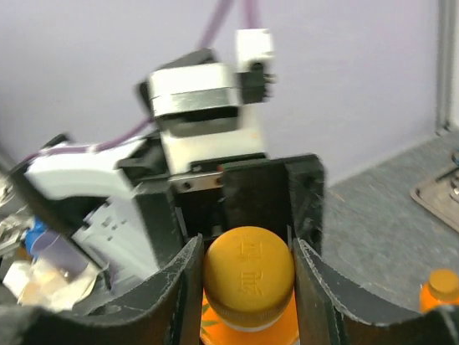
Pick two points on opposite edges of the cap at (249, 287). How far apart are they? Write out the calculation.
Physical size ≈ 4.3 cm
Endpoints: (249, 226), (249, 329)
Apparent size = 329 − 226 = 103 px
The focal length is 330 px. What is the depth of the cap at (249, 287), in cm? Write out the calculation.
Distance = focal length × physical size ÷ apparent size = 330 × 4.3 ÷ 103 = 13.8 cm
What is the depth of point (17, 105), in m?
0.62
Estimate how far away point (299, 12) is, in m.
0.68
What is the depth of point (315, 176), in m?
0.19
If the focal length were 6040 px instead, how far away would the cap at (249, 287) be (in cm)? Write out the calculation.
Distance = focal length × physical size ÷ apparent size = 6040 × 4.3 ÷ 103 = 252.2 cm
